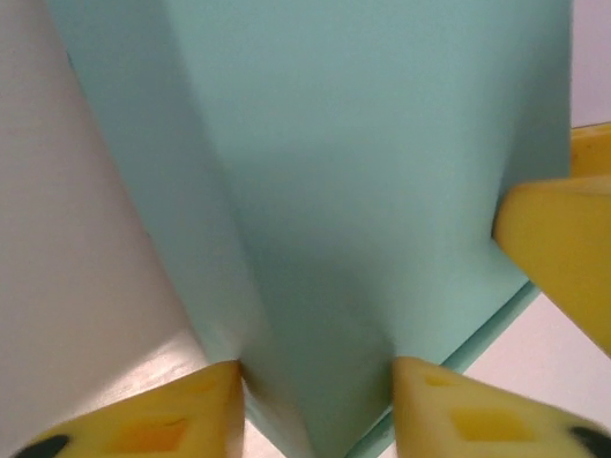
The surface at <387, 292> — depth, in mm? Its depth is about 90 millimeters.
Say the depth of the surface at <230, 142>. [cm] Estimated at 6.2 centimeters.
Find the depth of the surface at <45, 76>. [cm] 8.5 centimeters, roughly.
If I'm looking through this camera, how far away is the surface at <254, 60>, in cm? It's 6.1 centimeters away.
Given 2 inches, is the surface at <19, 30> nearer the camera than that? no
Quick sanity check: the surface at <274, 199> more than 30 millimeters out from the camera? yes
